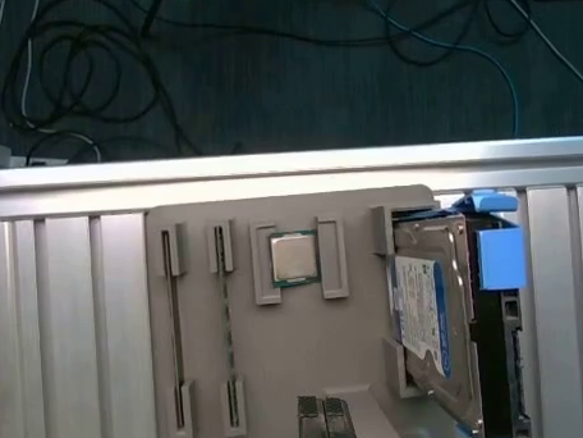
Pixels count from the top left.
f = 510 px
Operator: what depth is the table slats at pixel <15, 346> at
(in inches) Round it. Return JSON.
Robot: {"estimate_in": 14}
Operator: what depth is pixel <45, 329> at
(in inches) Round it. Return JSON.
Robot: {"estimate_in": 14}
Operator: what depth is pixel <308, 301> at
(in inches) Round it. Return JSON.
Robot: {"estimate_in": 14}
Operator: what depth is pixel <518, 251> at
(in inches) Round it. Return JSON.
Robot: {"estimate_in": 9}
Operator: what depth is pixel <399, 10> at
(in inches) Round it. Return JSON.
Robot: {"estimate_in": 49}
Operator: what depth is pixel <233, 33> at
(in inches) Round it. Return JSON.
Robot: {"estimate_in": 48}
